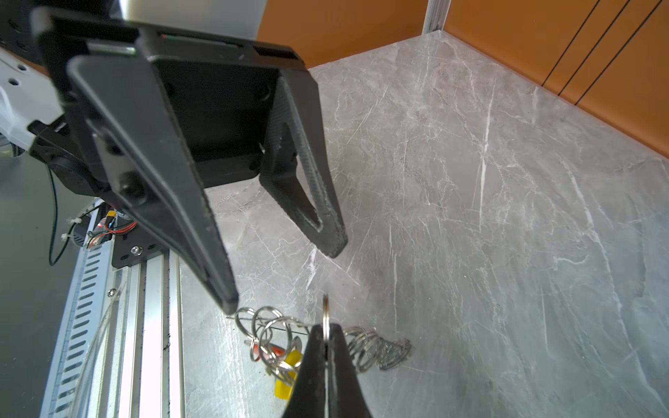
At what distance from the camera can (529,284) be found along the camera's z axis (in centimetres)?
26.7

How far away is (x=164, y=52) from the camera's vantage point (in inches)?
3.36

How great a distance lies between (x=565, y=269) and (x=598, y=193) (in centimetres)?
14.1

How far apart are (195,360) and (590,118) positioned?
0.690 m

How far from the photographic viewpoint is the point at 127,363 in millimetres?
254

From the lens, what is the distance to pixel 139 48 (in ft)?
0.279

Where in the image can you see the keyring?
[327, 314]

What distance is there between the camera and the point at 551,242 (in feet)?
0.959

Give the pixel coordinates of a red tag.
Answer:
(277, 350)

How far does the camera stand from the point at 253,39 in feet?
0.432

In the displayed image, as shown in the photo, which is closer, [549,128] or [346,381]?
[346,381]

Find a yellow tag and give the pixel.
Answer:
[287,375]

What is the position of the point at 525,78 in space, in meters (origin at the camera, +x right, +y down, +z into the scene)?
(0.418, -0.241, 0.490)

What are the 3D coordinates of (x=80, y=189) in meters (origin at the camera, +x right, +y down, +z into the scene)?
(-0.286, -0.013, 0.273)

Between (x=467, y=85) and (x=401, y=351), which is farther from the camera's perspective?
(x=467, y=85)

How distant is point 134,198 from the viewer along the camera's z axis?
0.323ft

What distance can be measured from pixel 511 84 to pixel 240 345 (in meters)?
0.641

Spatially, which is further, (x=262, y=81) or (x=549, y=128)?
(x=549, y=128)

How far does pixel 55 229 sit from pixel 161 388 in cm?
30.6

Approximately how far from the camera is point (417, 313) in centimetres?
25.9
